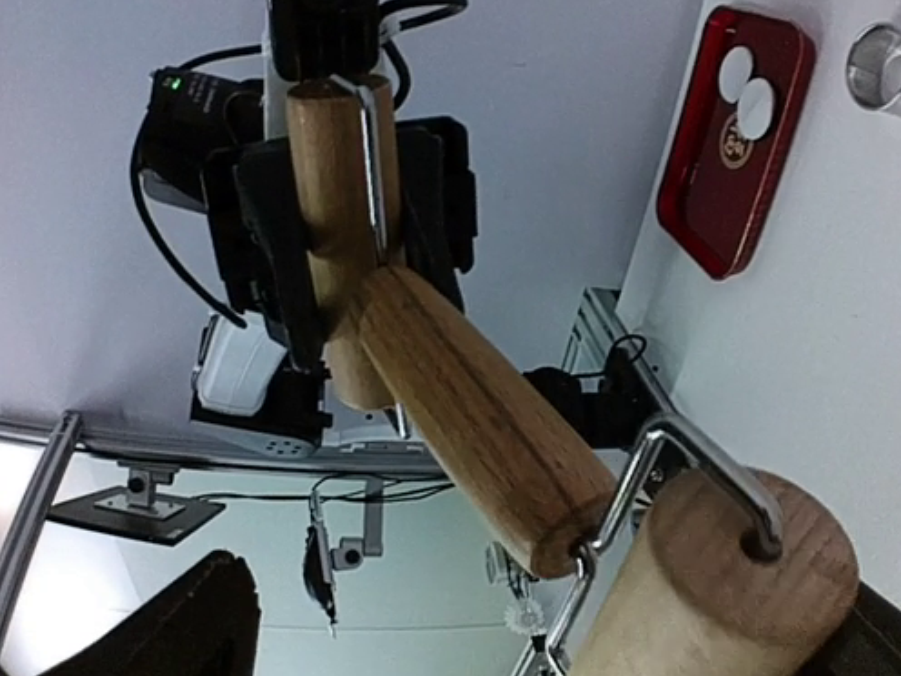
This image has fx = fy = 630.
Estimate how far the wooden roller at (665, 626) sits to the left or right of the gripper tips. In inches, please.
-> right: 0.6in
